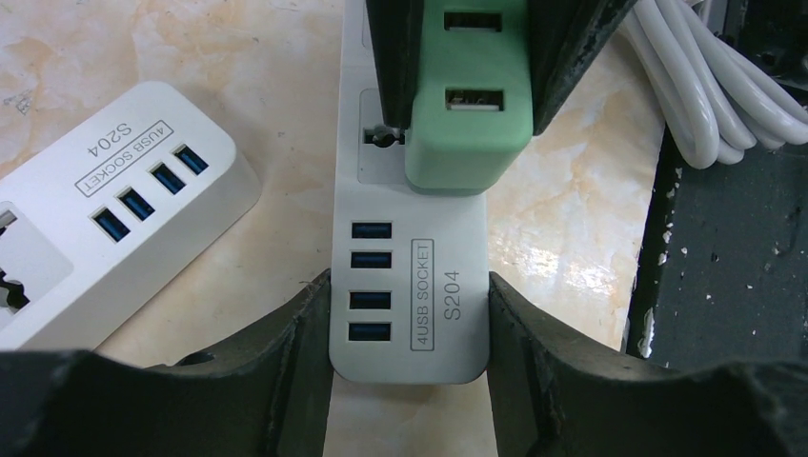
From which side of the photo should a sideways-moving cover start so that the green USB plug stays visible longer than the white power strip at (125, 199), right or left?
left
The white power strip sits toward which compass direction, west or east, if this photo was taken with the camera level and looking north?
west
If they were matching objects, which would take up fewer pixels in this wrist-camera shot, the white power strip or the green USB plug?
the white power strip
